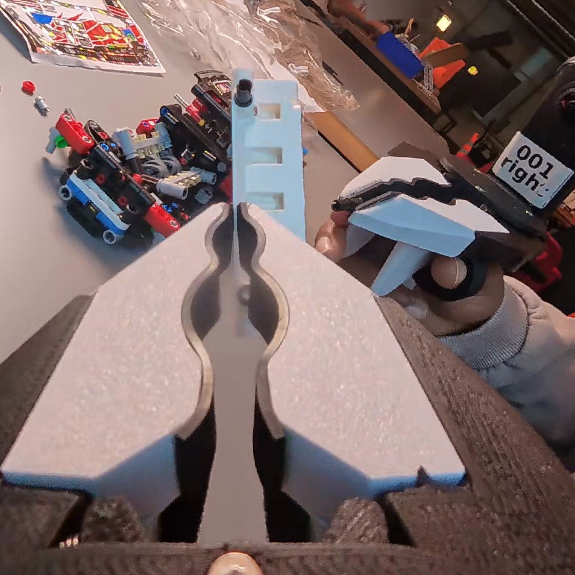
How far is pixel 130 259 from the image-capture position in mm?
251

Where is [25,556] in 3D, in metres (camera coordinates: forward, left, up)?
(0.055, 0.031, -0.031)

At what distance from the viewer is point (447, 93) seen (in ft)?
14.551

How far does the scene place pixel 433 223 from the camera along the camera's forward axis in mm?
219

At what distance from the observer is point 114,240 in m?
0.239

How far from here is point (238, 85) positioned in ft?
0.510

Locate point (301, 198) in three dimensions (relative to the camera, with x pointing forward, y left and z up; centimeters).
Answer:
(16.1, -0.3, 3.1)

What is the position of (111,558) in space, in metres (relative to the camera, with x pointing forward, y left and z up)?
(0.053, 0.019, -0.029)

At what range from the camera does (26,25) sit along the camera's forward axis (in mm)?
310

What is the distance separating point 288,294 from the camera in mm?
99

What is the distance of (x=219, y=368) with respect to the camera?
248 millimetres

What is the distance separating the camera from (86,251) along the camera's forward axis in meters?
0.232
